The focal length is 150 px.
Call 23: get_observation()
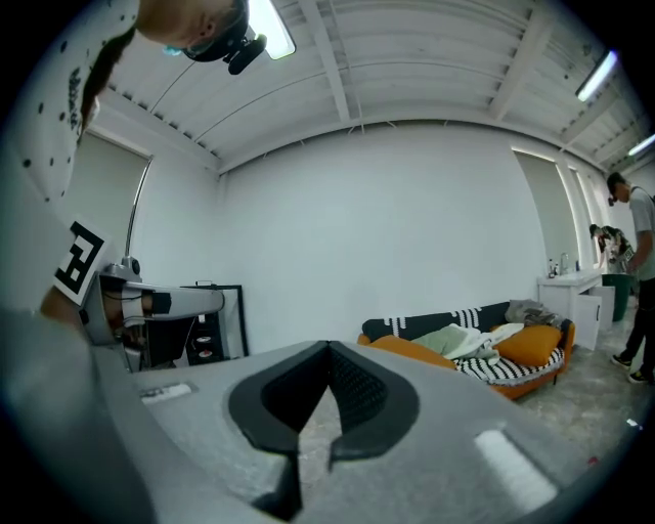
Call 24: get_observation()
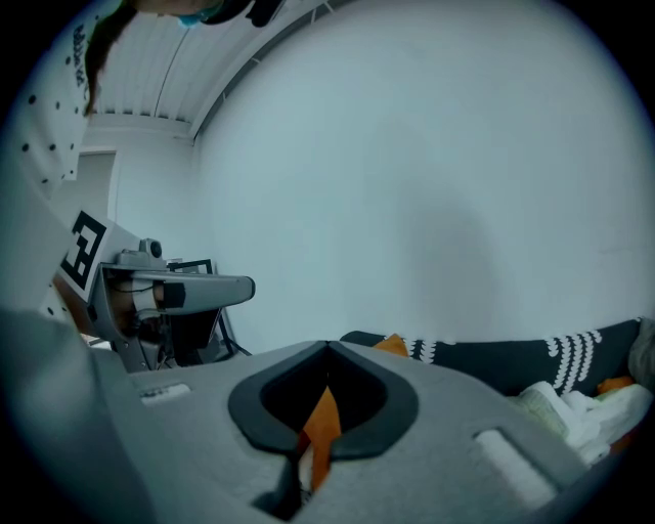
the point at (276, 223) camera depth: 0.73 metres
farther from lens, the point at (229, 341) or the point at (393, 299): The point at (229, 341)
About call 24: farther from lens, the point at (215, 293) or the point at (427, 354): The point at (427, 354)
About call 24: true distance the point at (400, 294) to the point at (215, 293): 0.49 metres
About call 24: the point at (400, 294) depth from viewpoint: 0.47 metres
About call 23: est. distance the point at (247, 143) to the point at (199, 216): 1.12 metres
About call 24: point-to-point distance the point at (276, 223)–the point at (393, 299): 0.62 metres
